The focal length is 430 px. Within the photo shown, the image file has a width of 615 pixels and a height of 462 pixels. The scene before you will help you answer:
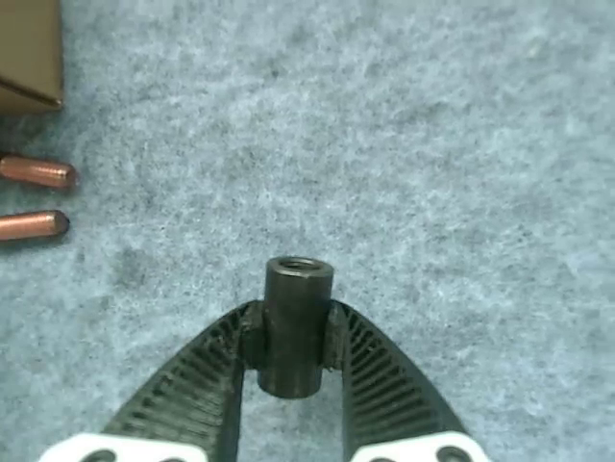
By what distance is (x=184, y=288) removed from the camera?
0.16 meters

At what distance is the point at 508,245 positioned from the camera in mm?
133

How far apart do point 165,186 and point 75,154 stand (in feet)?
0.13

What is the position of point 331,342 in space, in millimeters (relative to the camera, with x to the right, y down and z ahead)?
(3, 29, 114)

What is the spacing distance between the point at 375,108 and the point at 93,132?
107mm

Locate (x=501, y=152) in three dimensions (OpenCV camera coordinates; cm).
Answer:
(5.6, -2.4, 13.5)

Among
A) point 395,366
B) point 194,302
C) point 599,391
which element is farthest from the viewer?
point 194,302

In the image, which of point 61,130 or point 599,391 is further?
point 61,130

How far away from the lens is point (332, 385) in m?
0.14

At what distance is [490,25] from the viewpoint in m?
0.14

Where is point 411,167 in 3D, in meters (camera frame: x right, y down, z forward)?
(0.030, -0.020, 0.140)

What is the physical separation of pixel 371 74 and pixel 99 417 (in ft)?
0.52

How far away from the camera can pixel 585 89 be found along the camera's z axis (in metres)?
0.13

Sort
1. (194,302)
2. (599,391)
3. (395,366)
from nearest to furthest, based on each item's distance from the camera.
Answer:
(395,366)
(599,391)
(194,302)

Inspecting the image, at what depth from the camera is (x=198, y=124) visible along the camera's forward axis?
0.512 ft

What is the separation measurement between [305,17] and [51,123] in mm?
106

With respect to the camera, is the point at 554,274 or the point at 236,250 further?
the point at 236,250

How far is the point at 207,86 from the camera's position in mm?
156

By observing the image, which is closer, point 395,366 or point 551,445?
point 395,366

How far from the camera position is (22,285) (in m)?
0.17

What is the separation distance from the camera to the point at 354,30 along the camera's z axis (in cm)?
14.5

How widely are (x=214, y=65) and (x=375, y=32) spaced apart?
57 mm

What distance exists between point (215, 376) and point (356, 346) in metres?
0.03
